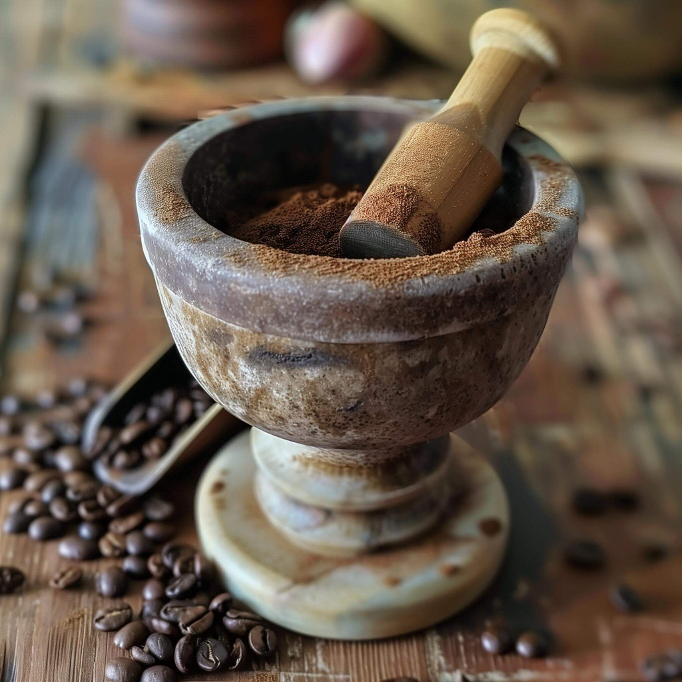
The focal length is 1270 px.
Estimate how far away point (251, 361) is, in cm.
32.1
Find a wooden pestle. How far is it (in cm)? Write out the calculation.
Pixel: (454, 146)
Edges: (378, 256), (538, 21)
Size in pixels = √((538 - 378)² + (256 - 21)²) = 284 px
Physical size ≈ 7.8 cm
Distance from the camera = focal length · physical size / size in pixels = 1270 · 7.8 / 284 = 34.9 cm
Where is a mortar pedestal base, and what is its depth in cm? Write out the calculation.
Pixel: (362, 577)
Edges: (204, 549), (501, 561)
Size in pixels = √((501 - 204)² + (561 - 549)²) = 297 px
Physical size ≈ 9.0 cm
Distance from the camera = focal length · physical size / size in pixels = 1270 · 9.0 / 297 = 38.5 cm
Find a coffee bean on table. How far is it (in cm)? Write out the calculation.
Pixel: (585, 555)
Edges: (565, 551), (605, 559)
Size in pixels = √((605 - 565)² + (559 - 551)²) = 41 px
Physical size ≈ 1.3 cm
Distance from the camera = focal length · physical size / size in pixels = 1270 · 1.3 / 41 = 40.3 cm
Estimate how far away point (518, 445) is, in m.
0.458
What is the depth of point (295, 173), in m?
0.404
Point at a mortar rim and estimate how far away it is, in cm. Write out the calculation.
Pixel: (323, 280)
Edges: (142, 242), (565, 262)
Size in pixels = √((565 - 142)² + (262 - 242)²) = 423 px
Physical size ≈ 10.5 cm
Distance from the camera = focal length · physical size / size in pixels = 1270 · 10.5 / 423 = 31.5 cm
